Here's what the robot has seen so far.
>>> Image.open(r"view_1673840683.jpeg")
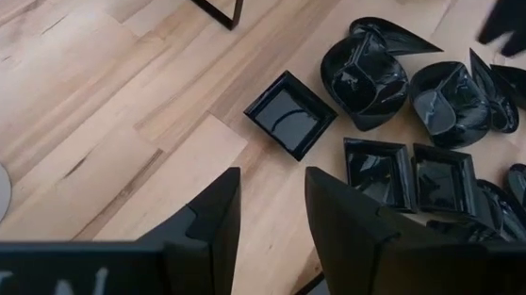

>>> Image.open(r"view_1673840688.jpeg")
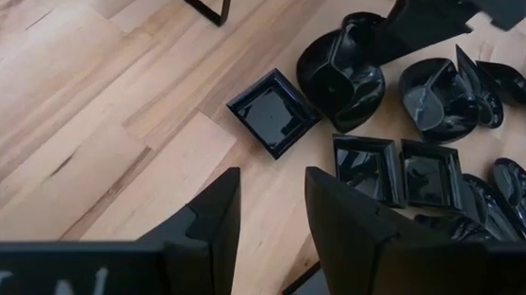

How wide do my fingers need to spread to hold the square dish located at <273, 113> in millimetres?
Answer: 62 mm
